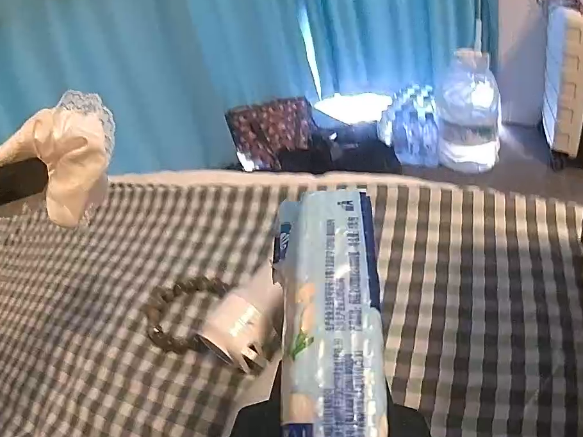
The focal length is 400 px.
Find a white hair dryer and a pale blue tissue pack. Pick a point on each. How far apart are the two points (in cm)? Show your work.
White hair dryer: at (241, 320), depth ≈ 26.0 cm
Pale blue tissue pack: at (334, 349), depth ≈ 8.5 cm
Offset across the image ≈ 6.3 cm
Depth offset = 26.0 - 8.5 = 17.5 cm
Distance = √(offset across the image² + depth offset²) = √(6.3² + 17.5²) = 18.6 cm
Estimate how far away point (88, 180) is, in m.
0.179
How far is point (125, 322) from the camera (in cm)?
31.1
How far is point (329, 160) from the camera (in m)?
1.433
